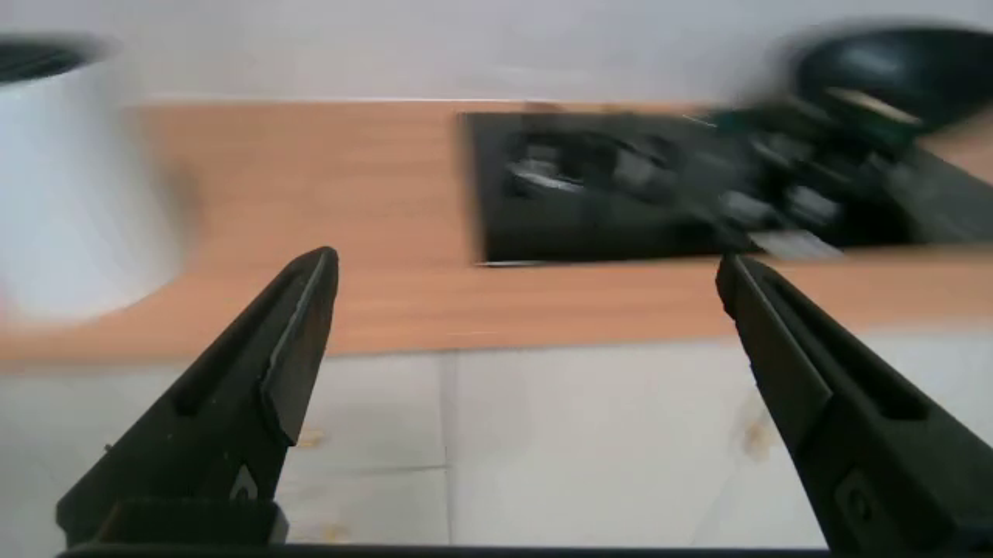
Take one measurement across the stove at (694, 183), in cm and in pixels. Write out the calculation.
Physical size ≈ 60.0 cm
Edges: (474, 189), (973, 177)
Size in pixels = √((973 − 474)² + (189 − 177)²) = 499 px
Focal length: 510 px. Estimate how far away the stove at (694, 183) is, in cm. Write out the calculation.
Depth = focal length × physical size ÷ size in pixels = 510 × 60.0 ÷ 499 = 61.3 cm
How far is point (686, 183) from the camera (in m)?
0.65
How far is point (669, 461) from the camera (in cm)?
64.2
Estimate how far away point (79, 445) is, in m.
0.43
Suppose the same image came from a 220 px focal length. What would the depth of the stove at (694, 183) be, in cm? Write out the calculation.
Depth = focal length × physical size ÷ size in pixels = 220 × 60.0 ÷ 499 = 26.5 cm
